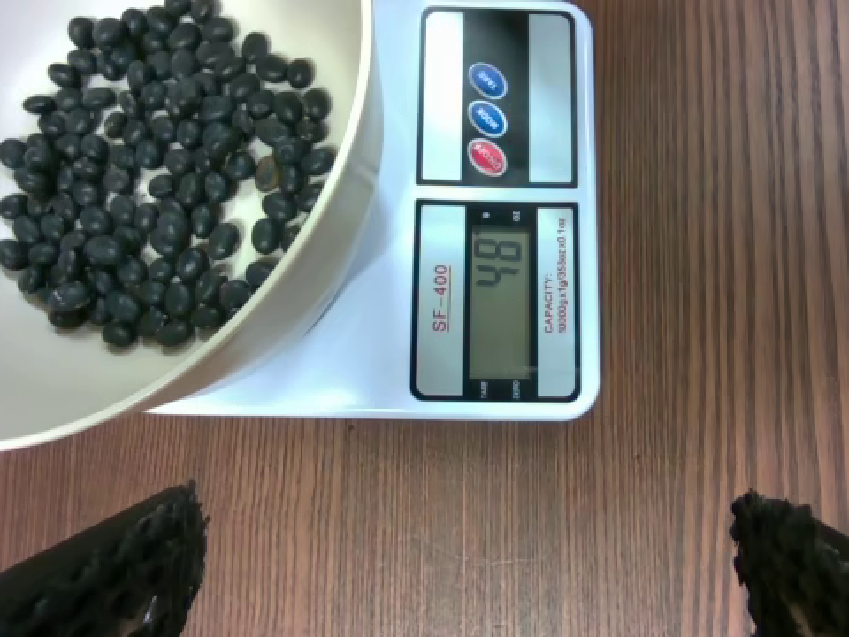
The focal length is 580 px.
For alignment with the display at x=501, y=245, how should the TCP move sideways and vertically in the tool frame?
0.6 cm right, 0.9 cm up
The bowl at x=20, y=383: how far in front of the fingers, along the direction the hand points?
6.4 cm
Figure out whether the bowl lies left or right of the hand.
left
